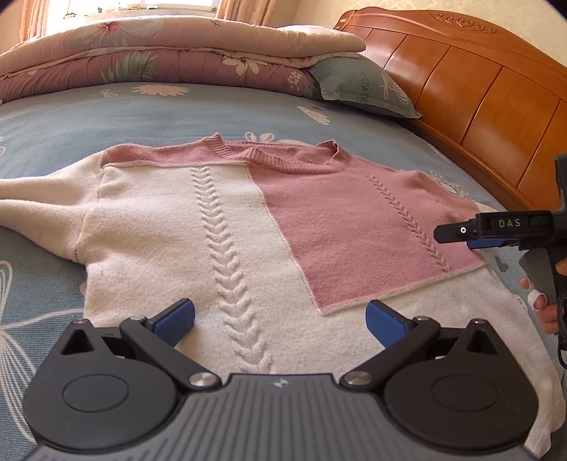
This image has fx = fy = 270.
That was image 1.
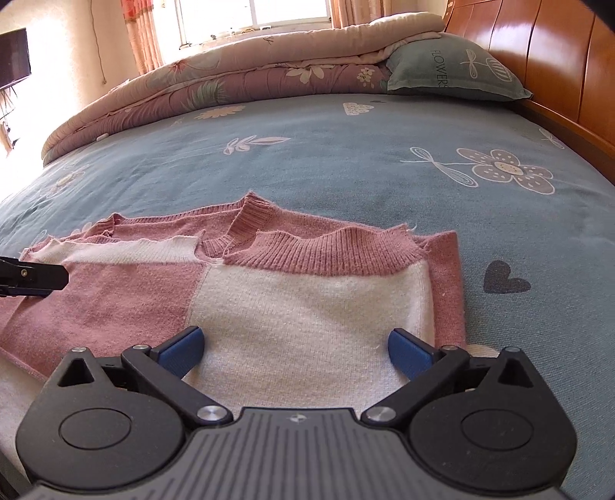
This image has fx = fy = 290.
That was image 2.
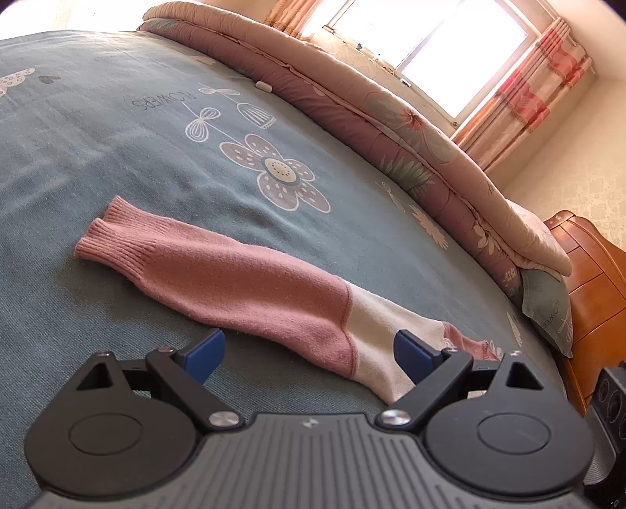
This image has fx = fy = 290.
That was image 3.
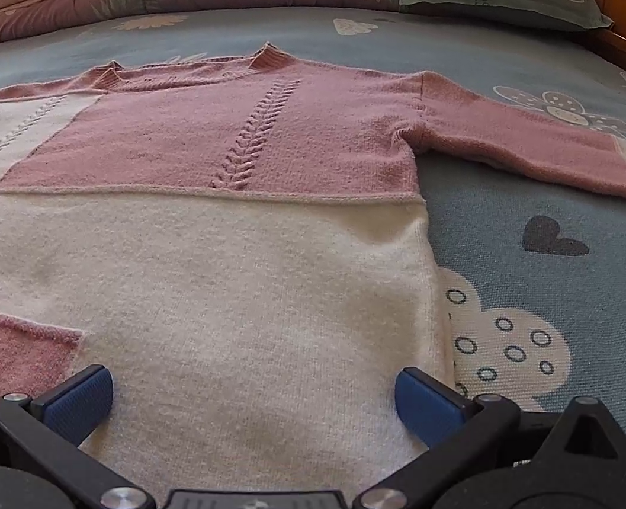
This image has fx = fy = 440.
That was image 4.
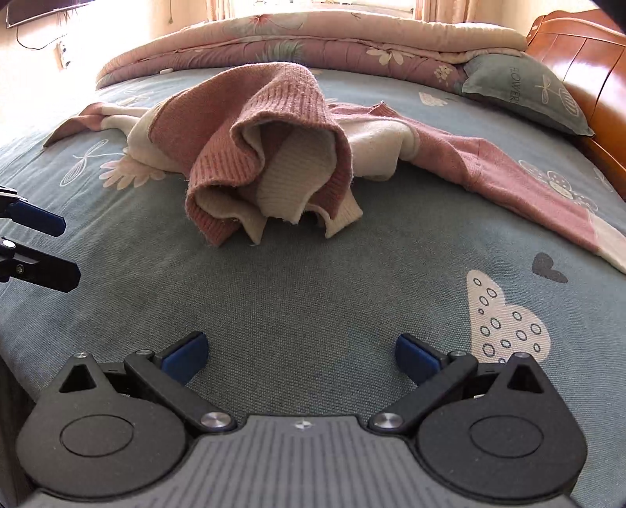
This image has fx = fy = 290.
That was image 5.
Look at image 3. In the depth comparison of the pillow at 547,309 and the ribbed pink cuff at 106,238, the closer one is the ribbed pink cuff.
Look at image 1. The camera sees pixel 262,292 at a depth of 17.2cm.
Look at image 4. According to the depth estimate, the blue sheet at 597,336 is 16.7cm from the camera.
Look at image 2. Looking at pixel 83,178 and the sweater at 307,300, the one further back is pixel 83,178.
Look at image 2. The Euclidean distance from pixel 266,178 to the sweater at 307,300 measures 21.3cm.
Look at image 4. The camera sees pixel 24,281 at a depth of 17.9cm.
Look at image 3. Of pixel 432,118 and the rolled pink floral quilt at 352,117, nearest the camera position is the rolled pink floral quilt at 352,117.
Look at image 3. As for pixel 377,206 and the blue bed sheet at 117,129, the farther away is pixel 377,206.
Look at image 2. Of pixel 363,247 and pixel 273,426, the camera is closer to pixel 273,426.
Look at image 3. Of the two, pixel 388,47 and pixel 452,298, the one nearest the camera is pixel 452,298.
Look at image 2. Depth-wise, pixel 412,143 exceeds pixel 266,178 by 5.1cm.
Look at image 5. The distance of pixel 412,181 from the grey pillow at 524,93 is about 67.3cm.
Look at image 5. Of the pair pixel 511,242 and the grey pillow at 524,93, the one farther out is the grey pillow at 524,93.
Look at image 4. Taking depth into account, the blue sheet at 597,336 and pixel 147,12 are 101.0cm apart.
